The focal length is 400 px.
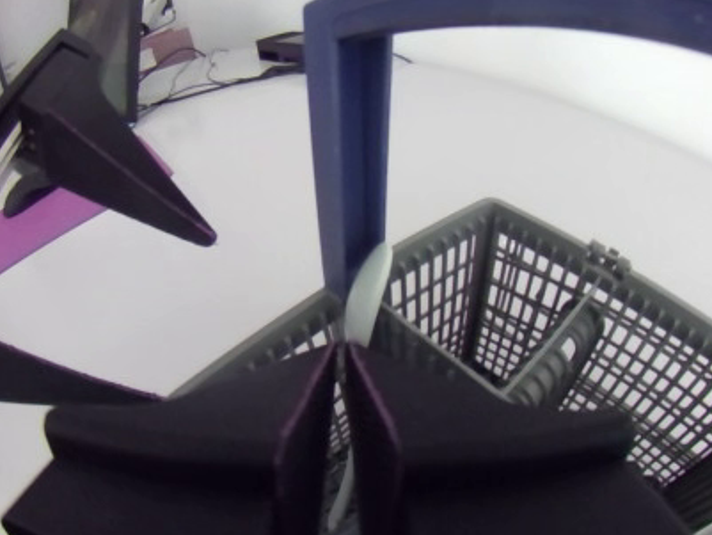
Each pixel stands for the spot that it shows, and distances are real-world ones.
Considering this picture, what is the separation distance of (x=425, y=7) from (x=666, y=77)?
605 millimetres

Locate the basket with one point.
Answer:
[647,356]

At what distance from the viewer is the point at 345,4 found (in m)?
0.06

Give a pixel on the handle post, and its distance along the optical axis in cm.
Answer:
(363, 143), 9.3 cm

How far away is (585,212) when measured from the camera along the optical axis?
0.34m

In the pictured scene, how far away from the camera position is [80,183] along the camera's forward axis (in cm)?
12.1

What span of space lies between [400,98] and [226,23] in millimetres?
1171

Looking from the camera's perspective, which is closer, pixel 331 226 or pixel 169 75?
pixel 331 226

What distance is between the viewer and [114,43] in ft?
2.03

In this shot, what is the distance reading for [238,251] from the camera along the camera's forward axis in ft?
1.13

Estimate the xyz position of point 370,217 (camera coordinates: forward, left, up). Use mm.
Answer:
(110, -4, 14)

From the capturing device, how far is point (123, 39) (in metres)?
0.59

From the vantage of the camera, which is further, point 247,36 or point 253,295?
point 247,36

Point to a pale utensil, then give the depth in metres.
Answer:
(366, 288), 0.114 metres

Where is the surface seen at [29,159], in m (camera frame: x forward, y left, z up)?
(0.111, 0.123, 0.039)

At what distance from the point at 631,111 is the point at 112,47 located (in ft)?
3.14

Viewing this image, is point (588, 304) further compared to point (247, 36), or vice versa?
point (247, 36)

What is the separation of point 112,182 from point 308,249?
0.22m

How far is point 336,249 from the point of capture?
113mm

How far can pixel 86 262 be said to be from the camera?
35.7cm
